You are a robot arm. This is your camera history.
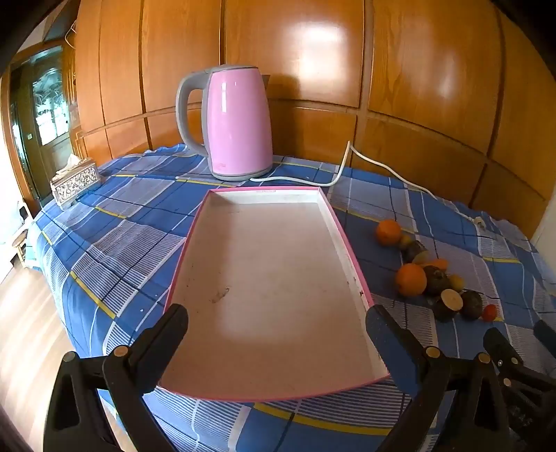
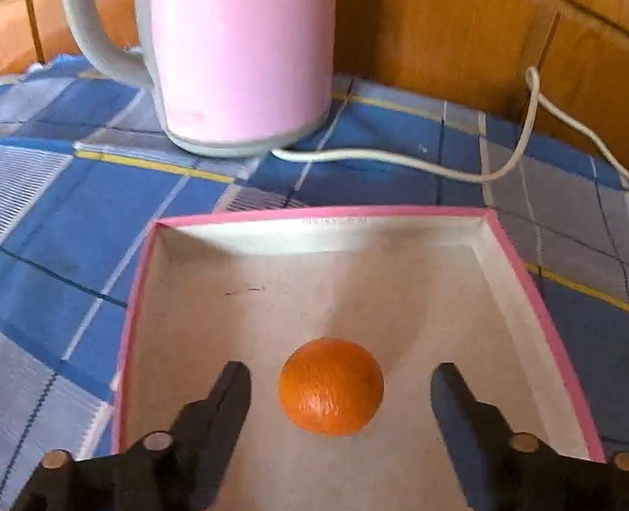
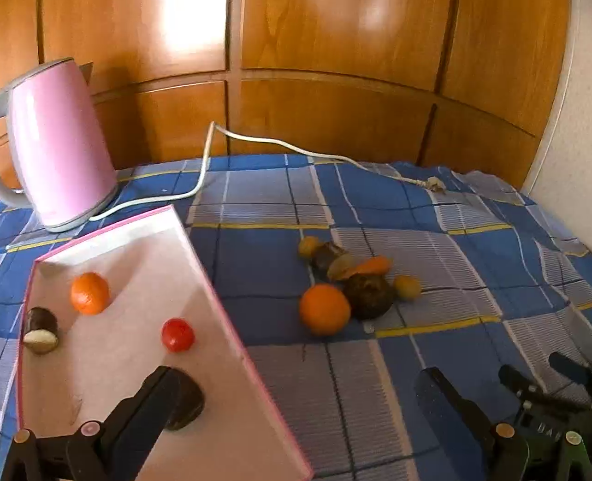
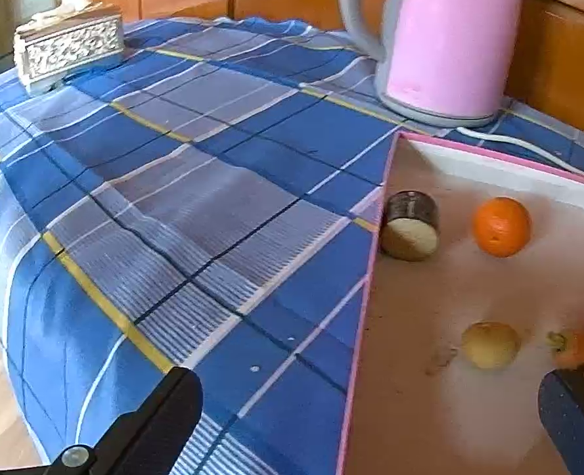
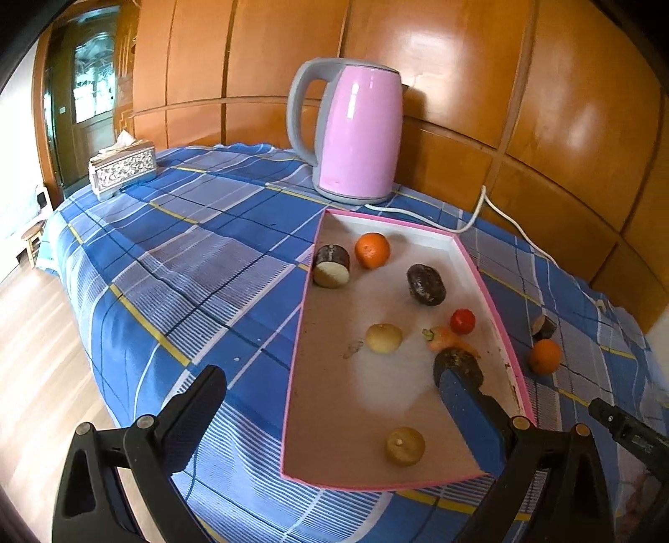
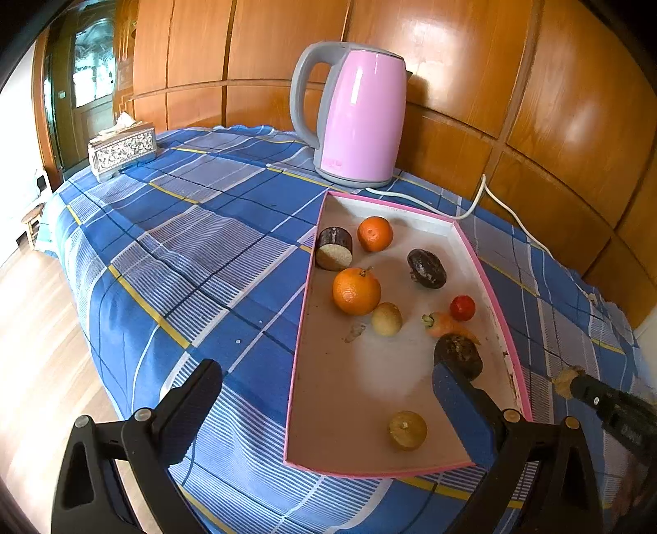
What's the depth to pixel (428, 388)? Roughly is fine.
approx. 0.17 metres
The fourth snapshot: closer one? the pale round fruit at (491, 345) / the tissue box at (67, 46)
the pale round fruit
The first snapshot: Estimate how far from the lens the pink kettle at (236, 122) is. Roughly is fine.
approx. 0.35 metres
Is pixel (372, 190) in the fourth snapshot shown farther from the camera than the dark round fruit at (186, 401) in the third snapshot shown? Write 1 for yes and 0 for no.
1
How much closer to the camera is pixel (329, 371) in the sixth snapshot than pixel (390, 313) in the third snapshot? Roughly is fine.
0.07 metres
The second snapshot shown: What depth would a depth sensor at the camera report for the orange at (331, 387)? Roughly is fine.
approx. 0.12 metres
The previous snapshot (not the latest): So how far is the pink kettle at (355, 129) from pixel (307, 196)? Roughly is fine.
approx. 0.14 metres
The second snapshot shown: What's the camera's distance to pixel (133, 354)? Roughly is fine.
approx. 0.13 metres
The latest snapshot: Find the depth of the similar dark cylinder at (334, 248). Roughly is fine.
approx. 0.22 metres
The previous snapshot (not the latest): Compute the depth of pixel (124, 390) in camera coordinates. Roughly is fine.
approx. 0.16 metres
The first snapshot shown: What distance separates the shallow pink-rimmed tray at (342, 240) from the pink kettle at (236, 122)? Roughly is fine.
approx. 0.29 metres
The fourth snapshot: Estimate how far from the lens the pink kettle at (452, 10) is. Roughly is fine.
approx. 0.31 metres
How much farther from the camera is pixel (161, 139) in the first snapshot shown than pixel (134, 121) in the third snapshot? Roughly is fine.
0.23 metres
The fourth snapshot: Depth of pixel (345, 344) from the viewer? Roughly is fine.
approx. 0.19 metres
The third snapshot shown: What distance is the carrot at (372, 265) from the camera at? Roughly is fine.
approx. 0.27 metres
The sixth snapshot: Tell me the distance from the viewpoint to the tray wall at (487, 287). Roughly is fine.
approx. 0.23 metres
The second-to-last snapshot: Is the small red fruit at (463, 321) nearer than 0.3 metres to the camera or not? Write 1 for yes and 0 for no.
1
